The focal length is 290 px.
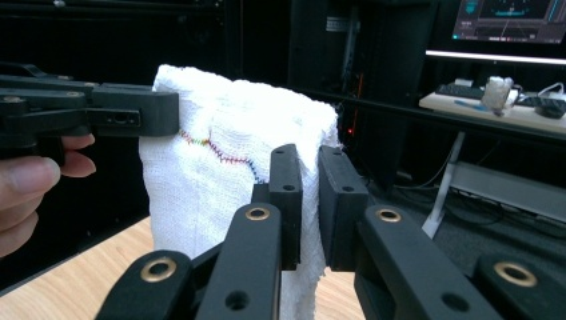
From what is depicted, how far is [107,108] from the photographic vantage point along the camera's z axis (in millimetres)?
144

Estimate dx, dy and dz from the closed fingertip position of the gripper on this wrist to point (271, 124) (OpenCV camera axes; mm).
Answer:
(-14, -22, 13)

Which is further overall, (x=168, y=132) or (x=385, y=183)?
(x=385, y=183)

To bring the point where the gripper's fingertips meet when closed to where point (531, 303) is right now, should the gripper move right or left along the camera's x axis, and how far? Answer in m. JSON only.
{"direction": "right", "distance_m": 0.033}

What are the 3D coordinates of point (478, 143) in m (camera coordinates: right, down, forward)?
(1.075, -0.089, 1.580)

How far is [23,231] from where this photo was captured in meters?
0.160

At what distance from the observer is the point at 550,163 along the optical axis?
4.774 ft

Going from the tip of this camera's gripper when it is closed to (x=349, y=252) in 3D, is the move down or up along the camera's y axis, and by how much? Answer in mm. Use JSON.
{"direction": "down", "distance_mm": 20}

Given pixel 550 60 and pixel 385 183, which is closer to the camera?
pixel 550 60

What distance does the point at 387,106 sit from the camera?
102.0cm

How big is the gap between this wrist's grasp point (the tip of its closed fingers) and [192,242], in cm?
7.2

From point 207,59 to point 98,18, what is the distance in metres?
0.480

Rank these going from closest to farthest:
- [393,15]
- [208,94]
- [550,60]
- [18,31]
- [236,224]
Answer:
[236,224], [208,94], [18,31], [550,60], [393,15]

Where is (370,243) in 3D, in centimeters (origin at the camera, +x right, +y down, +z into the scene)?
(2.1, 2.0, 6.8)

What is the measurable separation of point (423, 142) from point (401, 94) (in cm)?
53.7

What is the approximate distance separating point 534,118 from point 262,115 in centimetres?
116.9

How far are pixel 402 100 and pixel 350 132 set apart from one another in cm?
59.1

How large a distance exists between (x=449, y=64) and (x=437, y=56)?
0.493 metres

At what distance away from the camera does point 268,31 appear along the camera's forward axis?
1432 millimetres

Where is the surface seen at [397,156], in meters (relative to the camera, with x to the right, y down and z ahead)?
(0.600, -0.016, 1.516)

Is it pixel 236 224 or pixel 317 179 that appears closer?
pixel 236 224

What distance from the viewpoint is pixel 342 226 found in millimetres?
79

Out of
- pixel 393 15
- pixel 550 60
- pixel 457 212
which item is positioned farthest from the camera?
pixel 457 212

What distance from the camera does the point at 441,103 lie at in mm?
1069

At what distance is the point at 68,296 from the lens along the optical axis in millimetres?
442

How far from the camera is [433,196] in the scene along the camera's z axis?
6.067ft

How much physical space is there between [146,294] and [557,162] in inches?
77.39
